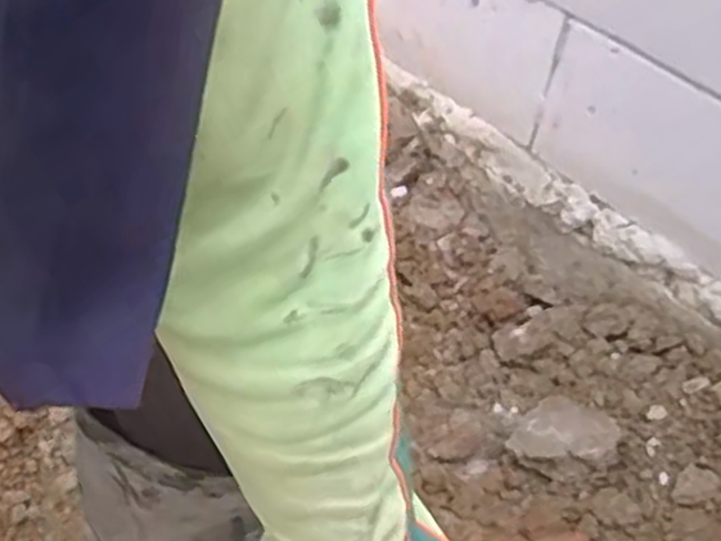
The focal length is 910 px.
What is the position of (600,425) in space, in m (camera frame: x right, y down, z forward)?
(0.267, 0.177, 1.031)

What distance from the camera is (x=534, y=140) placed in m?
1.222

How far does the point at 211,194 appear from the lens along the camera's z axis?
0.290 m

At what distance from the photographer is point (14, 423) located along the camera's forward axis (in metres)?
1.058

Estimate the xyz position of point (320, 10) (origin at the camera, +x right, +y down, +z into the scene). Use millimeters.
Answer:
(-13, -78, 288)

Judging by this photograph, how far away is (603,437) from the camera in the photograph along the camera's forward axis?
1.020 metres

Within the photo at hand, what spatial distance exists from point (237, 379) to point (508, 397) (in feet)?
2.698

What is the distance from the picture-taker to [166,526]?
648 mm

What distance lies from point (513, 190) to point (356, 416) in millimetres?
947

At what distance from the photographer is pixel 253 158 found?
11.48 inches

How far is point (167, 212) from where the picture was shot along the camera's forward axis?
270 millimetres

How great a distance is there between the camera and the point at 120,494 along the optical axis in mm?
636

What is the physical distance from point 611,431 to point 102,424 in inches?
25.16

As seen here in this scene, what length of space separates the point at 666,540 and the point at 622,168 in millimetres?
440

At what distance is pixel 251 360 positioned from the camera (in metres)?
0.343

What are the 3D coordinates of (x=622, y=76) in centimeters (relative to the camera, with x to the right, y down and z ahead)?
(29.1, -21.3, 108.6)
